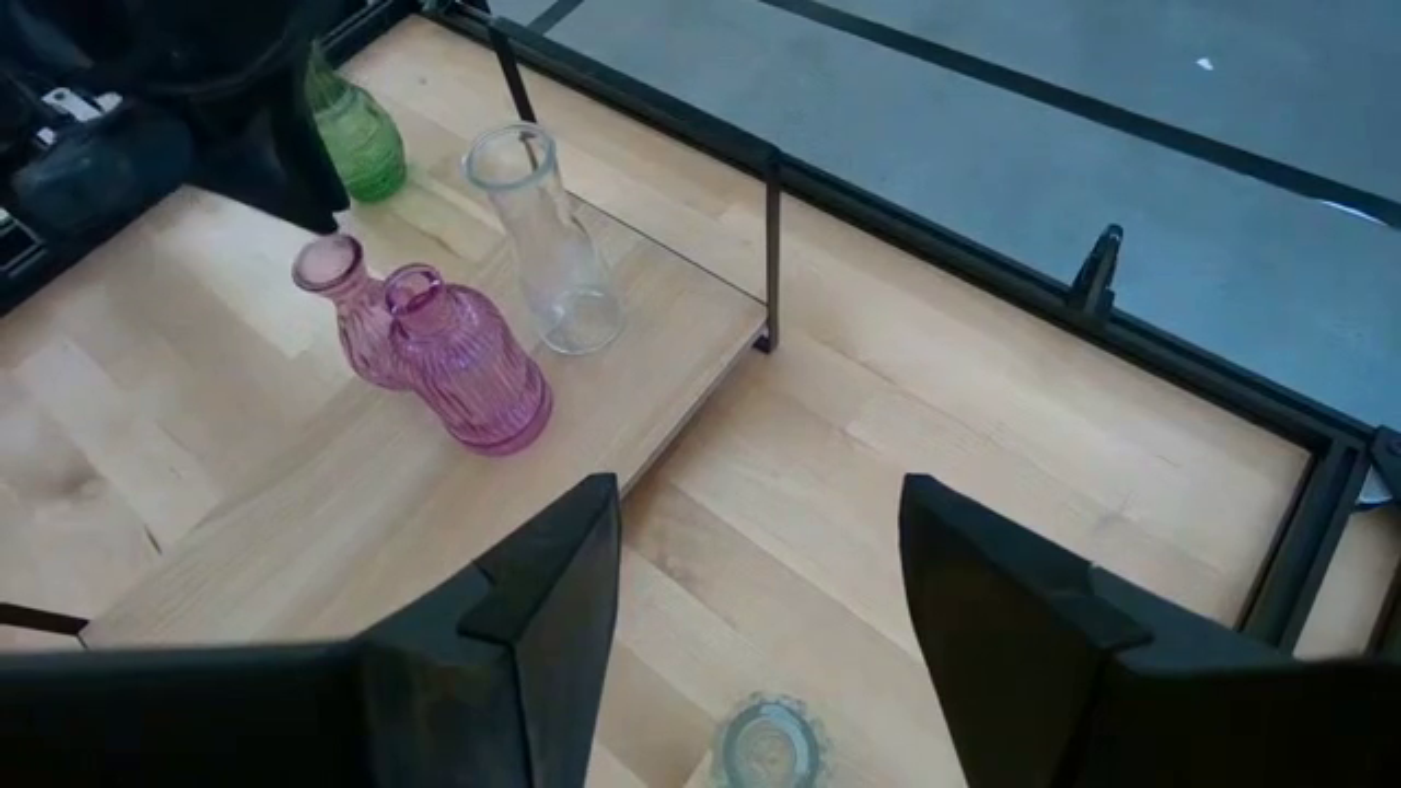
Q1. Does the pink vase at x=473, y=375 measure wider than 7 centimeters across? Reply YES or NO.
A1. NO

Q2. What's the as-the-crow-flies distance from the pink vase at x=473, y=375 to the green vase at x=362, y=141?
A2. 31.0 centimeters

Q3. The green vase at x=362, y=141 and the pink vase at x=473, y=375: which one is nearer to the camera?
A3. the pink vase

